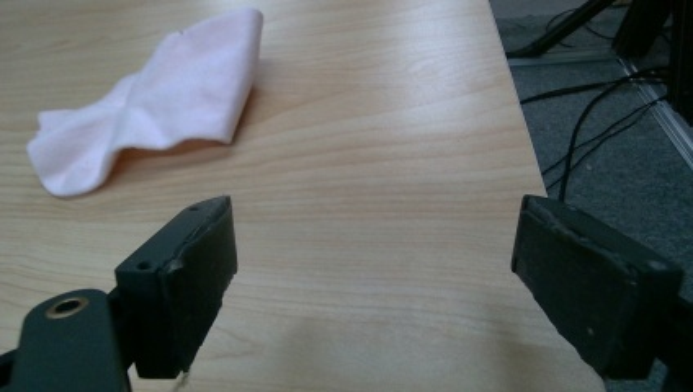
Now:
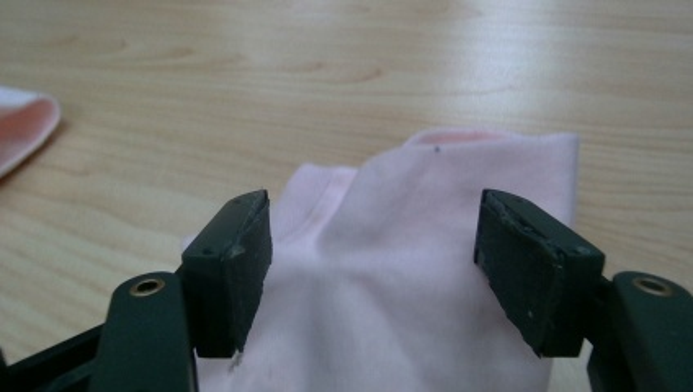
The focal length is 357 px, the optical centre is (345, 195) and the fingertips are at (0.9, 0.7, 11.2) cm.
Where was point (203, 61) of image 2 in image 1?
[77, 44]
